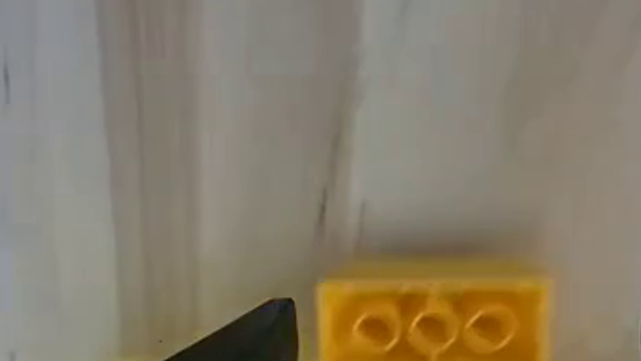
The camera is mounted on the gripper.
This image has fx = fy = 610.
Give me the range from the camera to the orange brick at (435, 328). (in metres) Just the number. Answer: 0.165
how far away is the spot at (446, 278) from the camera in this shot
(in metres) Just the number. Answer: 0.164
Which is the far one, the spot at (127, 339) or the spot at (368, 319)? Answer: spot at (127, 339)
What's the z-distance of the spot at (94, 21) from the camera? (in metres) Just the number. Answer: 0.180
How far is the orange brick at (435, 328) to the spot at (446, 278)? (in metres) Just the number. Answer: 0.015
What depth would a depth sensor at the camera report for the spot at (51, 0)? (in metres) Just the number. Answer: 0.181
What's the range from the camera to the spot at (153, 75)? (in metres) Just the number. Answer: 0.181
Compute the norm of the vector from the spot at (153, 75) to the spot at (353, 311). (in metres) Just the number. Answer: 0.086
